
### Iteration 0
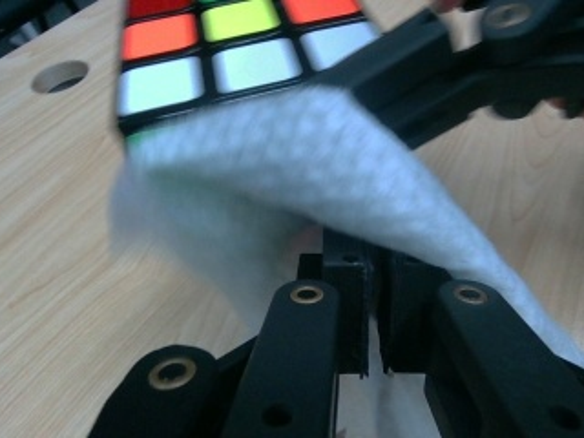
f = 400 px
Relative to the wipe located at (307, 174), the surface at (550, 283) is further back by 109 mm.

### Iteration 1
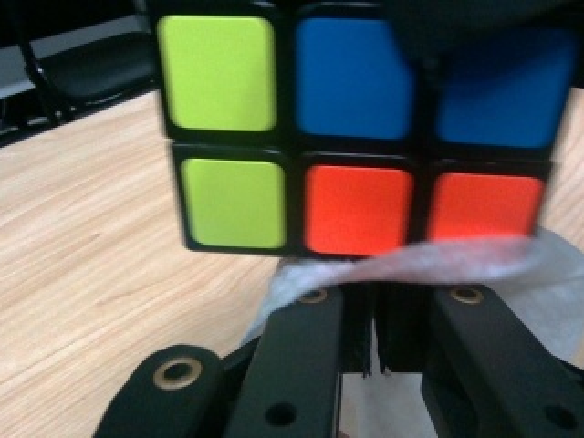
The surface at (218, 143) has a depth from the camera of 73 mm.
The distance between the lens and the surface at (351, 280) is 78 mm.
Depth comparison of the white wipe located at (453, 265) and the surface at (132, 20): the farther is the surface at (132, 20).
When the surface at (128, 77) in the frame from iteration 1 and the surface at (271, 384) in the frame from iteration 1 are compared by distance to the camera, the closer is the surface at (271, 384) in the frame from iteration 1.

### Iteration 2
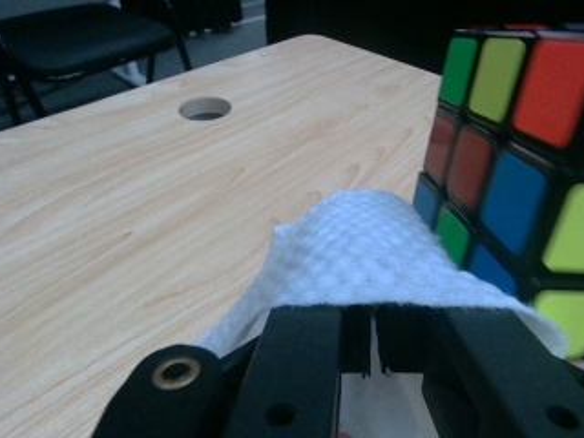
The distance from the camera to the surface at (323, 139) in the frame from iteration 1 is 69 mm.
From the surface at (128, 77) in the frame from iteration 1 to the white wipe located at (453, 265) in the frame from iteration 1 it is 1112 mm.
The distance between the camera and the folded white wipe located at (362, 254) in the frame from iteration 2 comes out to 83 mm.
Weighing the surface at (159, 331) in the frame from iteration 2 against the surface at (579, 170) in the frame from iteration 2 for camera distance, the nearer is the surface at (579, 170) in the frame from iteration 2.
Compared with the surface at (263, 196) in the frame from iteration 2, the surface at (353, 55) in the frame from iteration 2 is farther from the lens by 209 mm.
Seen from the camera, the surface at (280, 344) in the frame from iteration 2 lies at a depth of 62 mm.
